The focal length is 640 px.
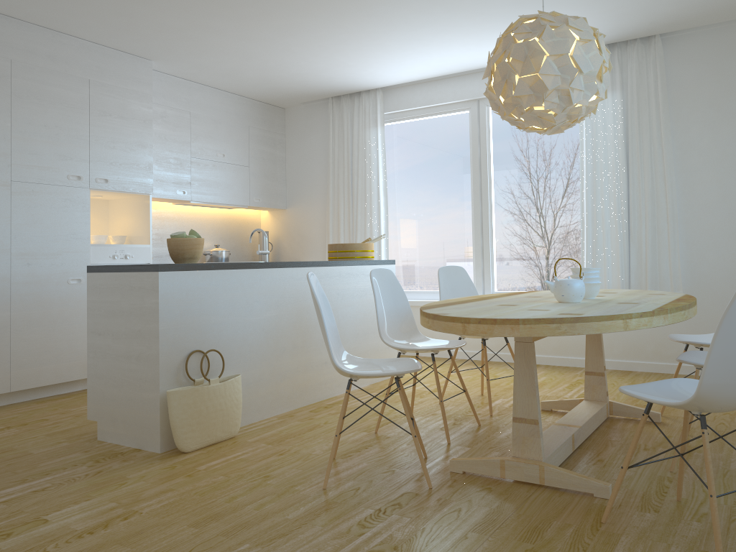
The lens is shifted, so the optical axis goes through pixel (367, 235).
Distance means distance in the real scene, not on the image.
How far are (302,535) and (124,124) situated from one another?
399cm

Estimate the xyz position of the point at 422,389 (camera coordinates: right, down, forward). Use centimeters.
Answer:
(40, 112, 465)

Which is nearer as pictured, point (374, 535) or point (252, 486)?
point (374, 535)

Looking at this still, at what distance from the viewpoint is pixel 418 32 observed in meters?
4.93

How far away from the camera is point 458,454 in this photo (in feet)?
10.1

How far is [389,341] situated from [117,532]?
67.0 inches

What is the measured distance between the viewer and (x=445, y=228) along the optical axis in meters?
6.25

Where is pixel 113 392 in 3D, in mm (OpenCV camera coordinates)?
(-1357, 838, 3396)

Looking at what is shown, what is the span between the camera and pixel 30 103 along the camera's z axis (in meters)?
4.54

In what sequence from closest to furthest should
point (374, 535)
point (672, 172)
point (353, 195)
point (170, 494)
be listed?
point (374, 535) → point (170, 494) → point (672, 172) → point (353, 195)

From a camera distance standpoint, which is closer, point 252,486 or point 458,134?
point 252,486

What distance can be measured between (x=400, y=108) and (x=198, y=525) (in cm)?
485

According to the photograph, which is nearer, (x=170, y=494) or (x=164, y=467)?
(x=170, y=494)

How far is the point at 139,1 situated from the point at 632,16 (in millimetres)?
3497

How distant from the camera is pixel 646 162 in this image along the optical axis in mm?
5117

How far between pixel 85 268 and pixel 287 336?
1866 mm

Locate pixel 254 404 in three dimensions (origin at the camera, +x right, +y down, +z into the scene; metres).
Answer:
(-0.67, 1.00, 3.78)

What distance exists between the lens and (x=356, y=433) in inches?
138

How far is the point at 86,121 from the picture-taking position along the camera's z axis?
16.1ft

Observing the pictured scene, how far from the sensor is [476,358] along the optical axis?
5.94m

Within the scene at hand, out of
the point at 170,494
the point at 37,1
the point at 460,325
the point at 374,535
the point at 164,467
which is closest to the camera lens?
the point at 374,535

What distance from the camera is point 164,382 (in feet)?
10.6

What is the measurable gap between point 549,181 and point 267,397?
3.25 m
